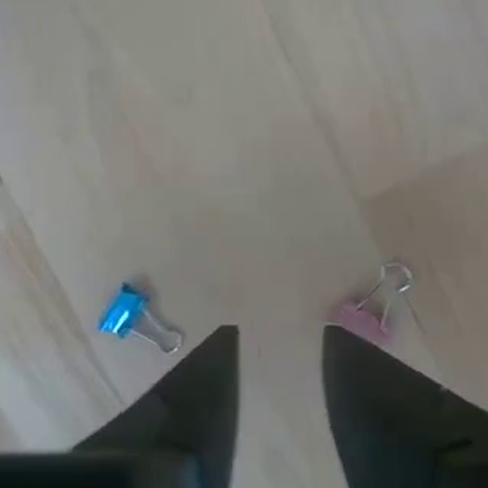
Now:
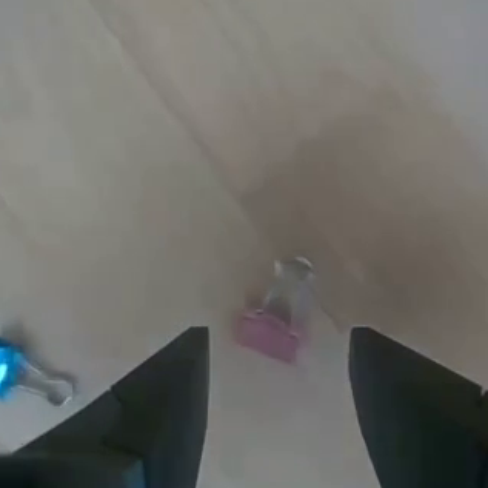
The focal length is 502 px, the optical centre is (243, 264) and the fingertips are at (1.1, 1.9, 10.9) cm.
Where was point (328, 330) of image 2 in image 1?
[413, 332]
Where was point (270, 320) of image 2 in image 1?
[365, 316]
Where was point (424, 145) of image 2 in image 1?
out of view
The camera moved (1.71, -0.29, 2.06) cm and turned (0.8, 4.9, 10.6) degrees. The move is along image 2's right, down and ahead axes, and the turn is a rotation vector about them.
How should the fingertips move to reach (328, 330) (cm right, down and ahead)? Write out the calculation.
In image 1: (413, 332)
Lens distortion: small
With the camera's turn undone = (413, 332) rotated by (-0.8, -4.9, -10.6) degrees = (377, 309)
Parallax in x = 377 − 328 = 49 px
Pixels from centre = 377 − 243 = 134 px
Depth = (focal length × move right − pixels from centre × move ahead) ÷ parallax = (502 × 1.71 − 134 × 2.06) ÷ 49 = (858.42 − 276.04) ÷ 49 = 582.38 ÷ 49 = 11.9 cm
Right of the camera = (x − centre x) × depth ÷ focal length = (328 − 243) × 11.9 ÷ 502 = 2.0 cm
Down from the camera = (y − centre y) × depth ÷ focal length = (330 − 264) × 11.9 ÷ 502 = 1.6 cm
From the fingertips = (right, down, depth) − fingertips = (2.0, 1.6, 11.9) − (1.1, 1.9, 10.9) = (0.9, -0.3, 1.0) cm
Is that point where the fingertips would close? maybe
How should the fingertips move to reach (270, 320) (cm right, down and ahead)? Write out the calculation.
In image 1: (365, 316)
Lens distortion: small
With the camera's turn undone = (365, 316) rotated by (-0.8, -4.9, -10.6) degrees = (329, 303)
Parallax in x = 329 − 270 = 59 px
Pixels from centre = 329 − 243 = 86 px
Depth = (focal length × move right − pixels from centre × move ahead) ÷ parallax = (502 × 1.71 − 86 × 2.06) ÷ 59 = (858.42 − 177.16) ÷ 59 = 681.26 ÷ 59 = 11.5 cm
Right of the camera = (x − centre x) × depth ÷ focal length = (270 − 243) × 11.5 ÷ 502 = 0.6 cm
Down from the camera = (y − centre y) × depth ÷ focal length = (320 − 264) × 11.5 ÷ 502 = 1.3 cm
From the fingertips = (right, down, depth) − fingertips = (0.6, 1.3, 11.5) − (1.1, 1.9, 10.9) = (-0.5, -0.6, 0.6) cm
Is that point where the fingertips would close? maybe
